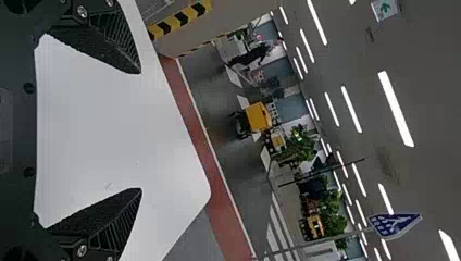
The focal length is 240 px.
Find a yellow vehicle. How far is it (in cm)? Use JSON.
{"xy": [253, 122], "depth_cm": 492.5}
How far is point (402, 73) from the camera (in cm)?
314.7
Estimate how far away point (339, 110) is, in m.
7.50
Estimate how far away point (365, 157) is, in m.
6.60
